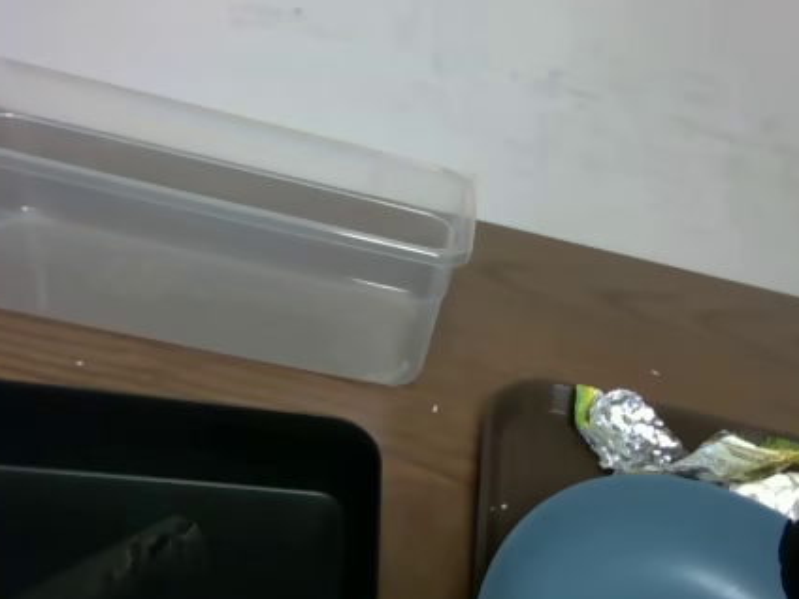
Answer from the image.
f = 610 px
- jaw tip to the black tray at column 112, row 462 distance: 24.0 centimeters
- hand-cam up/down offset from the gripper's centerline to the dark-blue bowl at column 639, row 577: Down by 15.9 centimeters
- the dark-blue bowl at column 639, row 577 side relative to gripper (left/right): Right
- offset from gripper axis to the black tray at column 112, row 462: Left by 16.7 centimeters, then down by 9.6 centimeters
